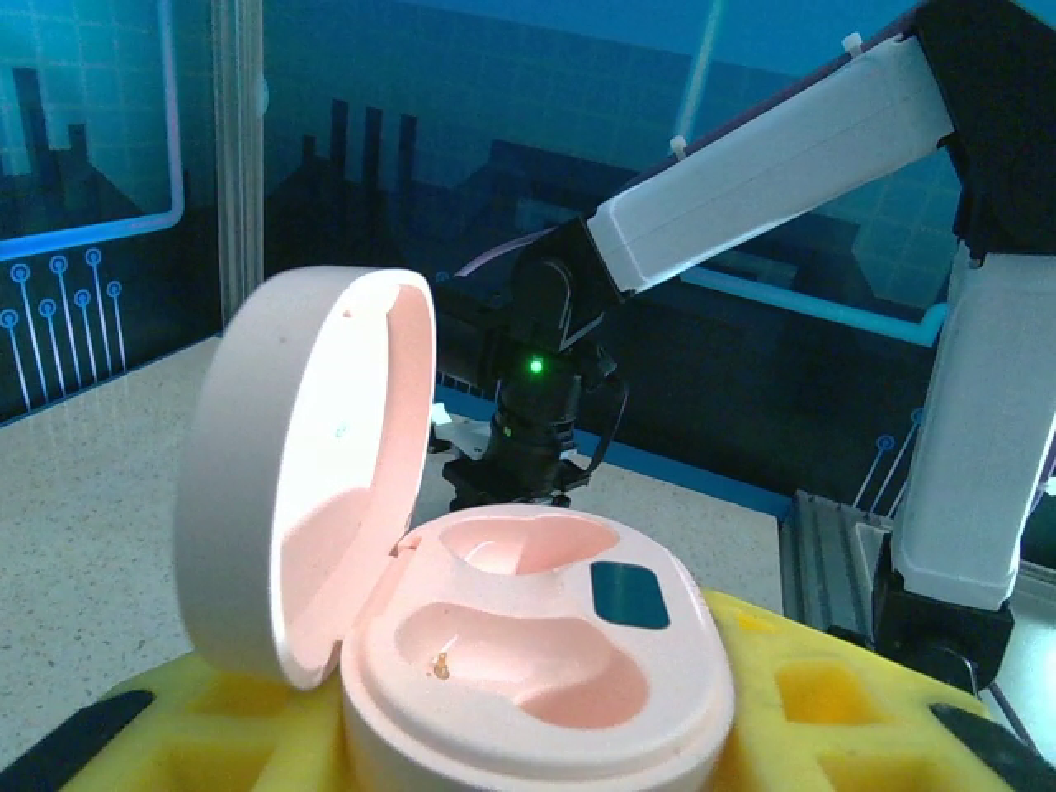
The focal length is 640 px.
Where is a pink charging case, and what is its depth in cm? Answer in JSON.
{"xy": [515, 647], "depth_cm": 7.5}
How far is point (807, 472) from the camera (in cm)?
70.4
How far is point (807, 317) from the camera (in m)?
0.644
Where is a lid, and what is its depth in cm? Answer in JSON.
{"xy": [248, 540], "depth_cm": 5.7}
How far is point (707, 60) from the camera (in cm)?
58.8
